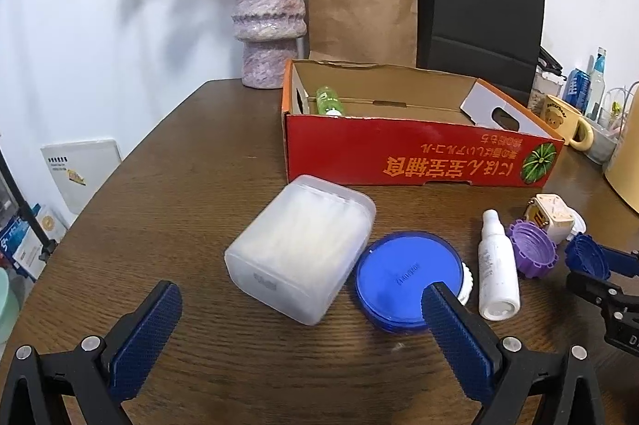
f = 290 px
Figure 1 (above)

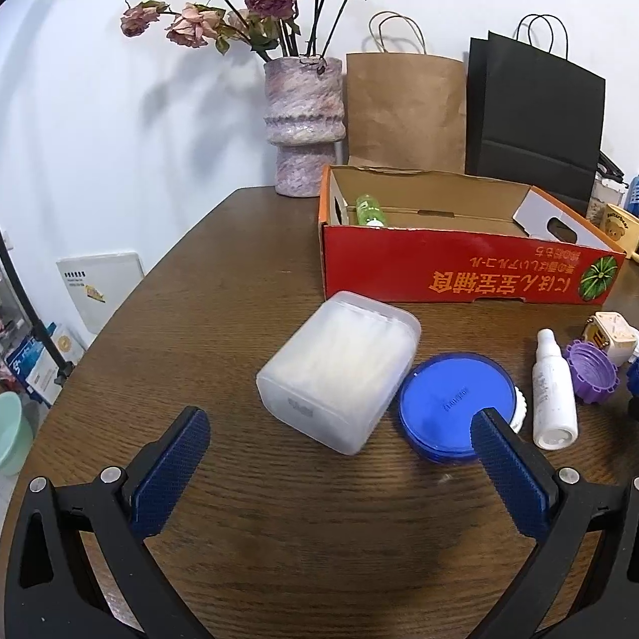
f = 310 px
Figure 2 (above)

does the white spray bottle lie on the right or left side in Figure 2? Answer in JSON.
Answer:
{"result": "right"}
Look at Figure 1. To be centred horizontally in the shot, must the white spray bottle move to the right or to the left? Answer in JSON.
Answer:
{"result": "left"}
